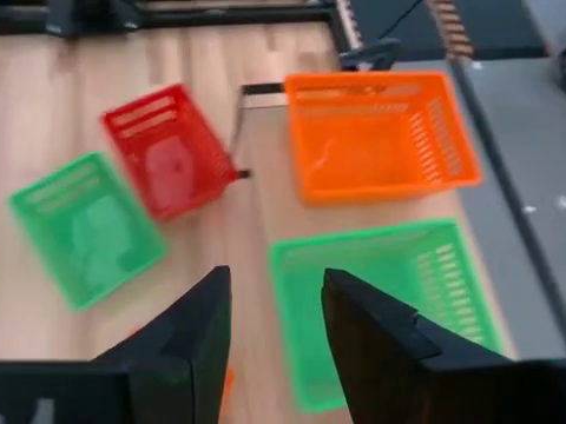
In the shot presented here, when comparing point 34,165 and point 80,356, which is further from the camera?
point 34,165

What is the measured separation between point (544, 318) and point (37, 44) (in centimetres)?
175.3

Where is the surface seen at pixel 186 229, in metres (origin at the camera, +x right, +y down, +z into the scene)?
(-0.122, 0.022, 0.472)

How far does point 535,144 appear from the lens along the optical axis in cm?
178.1

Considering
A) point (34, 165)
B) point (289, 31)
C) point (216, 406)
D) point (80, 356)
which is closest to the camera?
point (216, 406)

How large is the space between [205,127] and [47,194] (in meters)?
0.20

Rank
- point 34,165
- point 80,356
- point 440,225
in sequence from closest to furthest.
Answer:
point 440,225 < point 80,356 < point 34,165

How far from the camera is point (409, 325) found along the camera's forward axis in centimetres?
7.3

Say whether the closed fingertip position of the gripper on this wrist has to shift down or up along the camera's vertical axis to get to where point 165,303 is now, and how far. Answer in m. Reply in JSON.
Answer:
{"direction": "down", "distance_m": 0.088}

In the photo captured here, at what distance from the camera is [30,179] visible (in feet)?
1.47

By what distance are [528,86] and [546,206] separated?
61.6 centimetres

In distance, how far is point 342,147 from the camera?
38.6 centimetres

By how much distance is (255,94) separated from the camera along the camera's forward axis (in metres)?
0.38

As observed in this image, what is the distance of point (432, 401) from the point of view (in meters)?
0.06

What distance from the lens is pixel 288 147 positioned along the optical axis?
37.3cm

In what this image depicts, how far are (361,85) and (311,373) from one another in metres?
0.25

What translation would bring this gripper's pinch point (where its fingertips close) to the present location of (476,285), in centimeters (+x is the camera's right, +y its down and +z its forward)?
(14.6, 3.6, 19.3)

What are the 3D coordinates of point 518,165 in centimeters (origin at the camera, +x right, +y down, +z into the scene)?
(99.1, -19.7, 171.9)

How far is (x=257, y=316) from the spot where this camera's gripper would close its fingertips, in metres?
0.36

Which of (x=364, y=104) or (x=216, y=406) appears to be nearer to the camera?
(x=216, y=406)

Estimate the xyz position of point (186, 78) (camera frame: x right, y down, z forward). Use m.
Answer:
(-0.142, -0.197, 0.551)

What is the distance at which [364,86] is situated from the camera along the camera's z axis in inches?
14.16

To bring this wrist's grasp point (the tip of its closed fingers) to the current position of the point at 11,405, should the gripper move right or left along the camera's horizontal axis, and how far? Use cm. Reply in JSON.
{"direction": "left", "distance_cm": 2.4}

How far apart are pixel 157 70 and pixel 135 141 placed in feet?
0.41

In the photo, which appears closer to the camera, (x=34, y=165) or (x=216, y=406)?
(x=216, y=406)

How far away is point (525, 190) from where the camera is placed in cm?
168.0

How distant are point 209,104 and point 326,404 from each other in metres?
0.43
